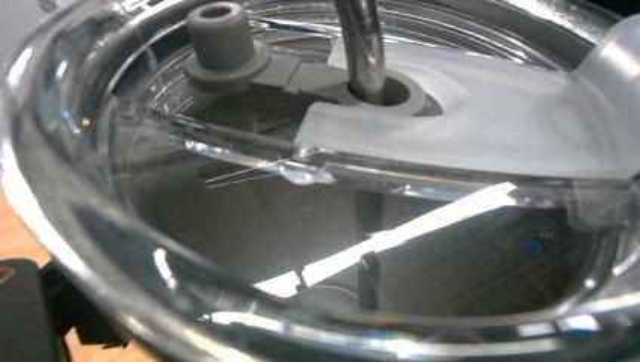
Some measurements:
**What's the distance from my viewpoint to the point at (11, 233)? Use millimeters. Just the number.**
338

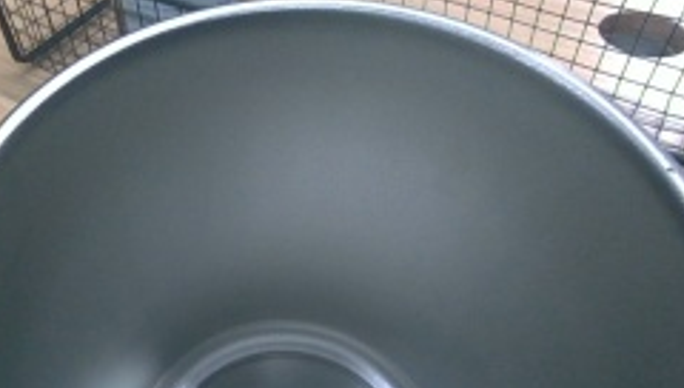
**What's the distance from my viewpoint to the shiny steel cup at (326, 326)? Use millimeters. Just the number.**
117

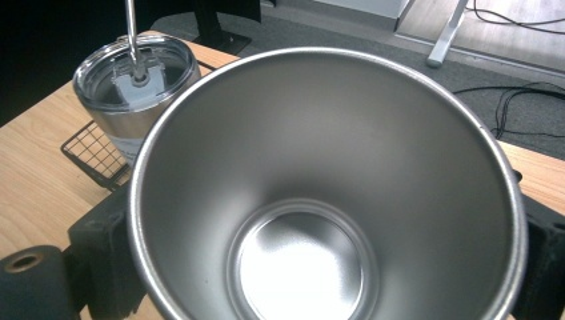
**What's the distance from my viewpoint to the point at (25, 223)? Use millimeters. Just the number.**
328

